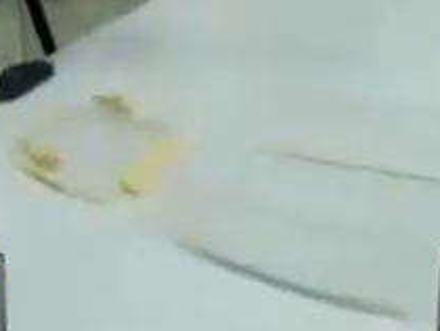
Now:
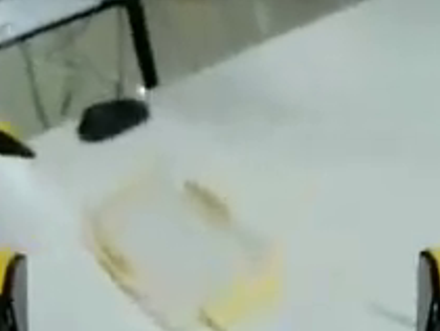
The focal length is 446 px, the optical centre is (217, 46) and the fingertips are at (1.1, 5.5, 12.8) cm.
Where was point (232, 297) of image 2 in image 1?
[146, 170]
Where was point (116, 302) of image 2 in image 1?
[46, 196]
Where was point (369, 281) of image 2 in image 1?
[275, 141]
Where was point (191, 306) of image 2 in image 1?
[112, 184]
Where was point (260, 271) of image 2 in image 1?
[168, 148]
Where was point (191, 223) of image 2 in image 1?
[103, 129]
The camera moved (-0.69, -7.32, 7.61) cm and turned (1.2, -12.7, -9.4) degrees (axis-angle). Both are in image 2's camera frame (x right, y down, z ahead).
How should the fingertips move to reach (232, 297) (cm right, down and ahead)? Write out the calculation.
Match in image 1: (146, 170)
Lens distortion: too large to triangulate
Depth: about 28.0 cm
Right of the camera: about 1.1 cm
Down from the camera: about 17.8 cm
Offset = (right, down, depth) - fingertips = (1.1, 17.8, 28.0) - (1.1, 5.5, 12.8) = (0.0, 12.3, 15.2) cm
Is that point where the fingertips would close? no
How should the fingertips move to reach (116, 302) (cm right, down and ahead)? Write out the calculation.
Match in image 1: (46, 196)
Lens distortion: too large to triangulate
Depth: about 28.6 cm
Right of the camera: about -7.6 cm
Down from the camera: about 19.1 cm
Offset = (right, down, depth) - fingertips = (-7.6, 19.1, 28.6) - (1.1, 5.5, 12.8) = (-8.7, 13.6, 15.8) cm
Is that point where the fingertips would close? no
